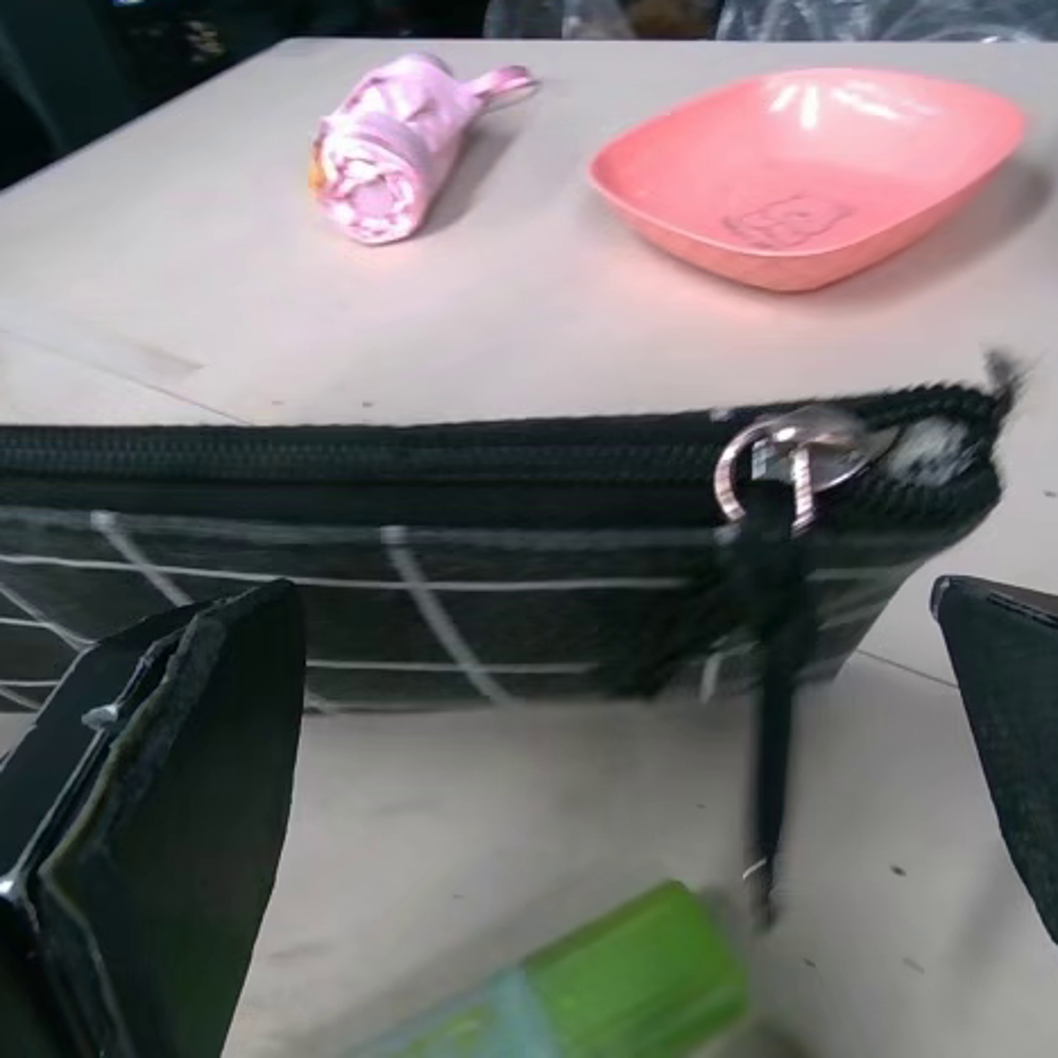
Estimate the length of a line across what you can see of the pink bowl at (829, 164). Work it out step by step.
True size ≈ 13.7 cm
Edges: (643, 236), (1004, 97)
Size in the image = √((1004 − 643)² + (236 − 97)²) = 387 px
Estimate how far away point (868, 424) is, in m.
0.09
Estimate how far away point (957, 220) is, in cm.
33.7
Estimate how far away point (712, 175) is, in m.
0.37
